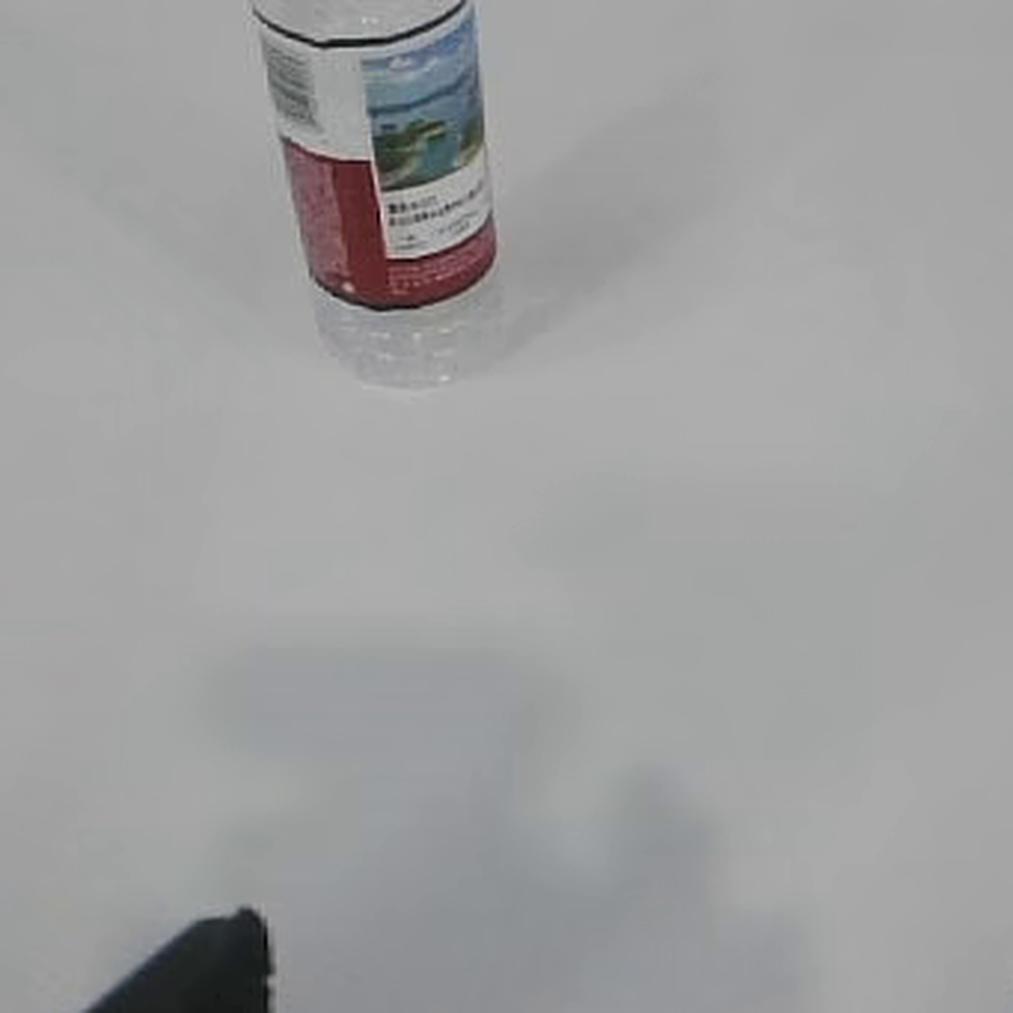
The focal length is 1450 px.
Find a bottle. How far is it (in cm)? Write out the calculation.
Pixel: (384, 179)
Endpoints: (295, 197), (487, 179)
Size in pixels = √((487 − 295)² + (197 − 179)²) = 193 px
True size ≈ 5.7 cm
Depth = focal length × true size / size in pixels = 1450 × 5.7 / 193 = 42.8 cm
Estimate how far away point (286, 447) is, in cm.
47.1
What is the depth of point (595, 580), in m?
0.44
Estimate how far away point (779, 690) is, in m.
0.41
